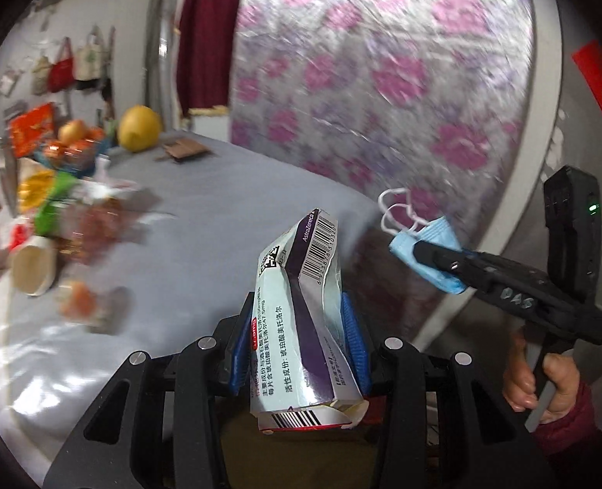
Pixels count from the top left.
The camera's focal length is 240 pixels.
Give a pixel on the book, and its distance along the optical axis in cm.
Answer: This photo doesn't show any book.
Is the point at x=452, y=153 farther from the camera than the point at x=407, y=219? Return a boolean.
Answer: False
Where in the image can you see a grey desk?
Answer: x=207, y=230
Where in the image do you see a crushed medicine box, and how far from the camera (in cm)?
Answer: x=300, y=300, 9.6 cm
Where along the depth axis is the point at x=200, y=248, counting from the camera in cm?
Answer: From the viewpoint of this photo, the point at x=200, y=248 is 24.7 cm away.
